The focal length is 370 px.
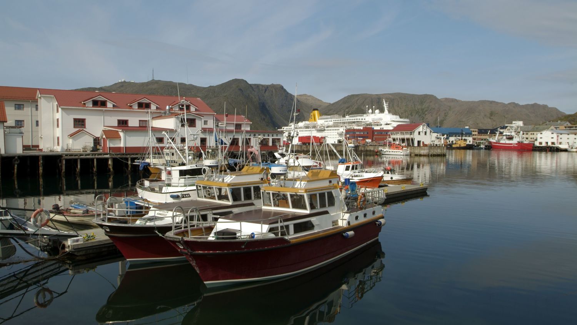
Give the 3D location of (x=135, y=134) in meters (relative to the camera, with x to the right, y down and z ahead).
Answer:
(-19.03, -3.42, 46.47)

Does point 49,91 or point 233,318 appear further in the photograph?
point 49,91

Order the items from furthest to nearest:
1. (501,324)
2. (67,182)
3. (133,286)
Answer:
1. (67,182)
2. (133,286)
3. (501,324)

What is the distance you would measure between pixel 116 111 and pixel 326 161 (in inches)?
1657

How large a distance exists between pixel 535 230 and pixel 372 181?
13.8 meters

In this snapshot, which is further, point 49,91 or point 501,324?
point 49,91

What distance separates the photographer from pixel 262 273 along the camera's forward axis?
11.8 m

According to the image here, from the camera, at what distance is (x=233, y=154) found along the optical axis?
51.8 m

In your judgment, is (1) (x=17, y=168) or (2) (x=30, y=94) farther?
(2) (x=30, y=94)

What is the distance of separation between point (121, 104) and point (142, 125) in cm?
387

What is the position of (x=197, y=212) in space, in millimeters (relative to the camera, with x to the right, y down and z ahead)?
(-3053, 1678, 12477)

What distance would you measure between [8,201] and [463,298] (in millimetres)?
28890

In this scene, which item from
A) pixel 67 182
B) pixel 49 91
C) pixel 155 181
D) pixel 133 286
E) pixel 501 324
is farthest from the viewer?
pixel 49 91

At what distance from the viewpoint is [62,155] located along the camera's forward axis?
1645 inches

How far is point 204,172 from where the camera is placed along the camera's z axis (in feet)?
73.4

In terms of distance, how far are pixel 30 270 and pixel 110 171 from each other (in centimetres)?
3253

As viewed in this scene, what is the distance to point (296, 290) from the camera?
12.1 meters

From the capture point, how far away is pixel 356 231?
15.0 meters

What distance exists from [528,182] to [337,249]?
110 feet

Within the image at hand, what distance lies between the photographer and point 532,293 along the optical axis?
11812 mm

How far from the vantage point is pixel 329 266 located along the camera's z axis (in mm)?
14016

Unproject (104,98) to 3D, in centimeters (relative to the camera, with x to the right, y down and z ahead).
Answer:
(-2432, -839, 4922)

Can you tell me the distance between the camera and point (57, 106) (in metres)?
47.9
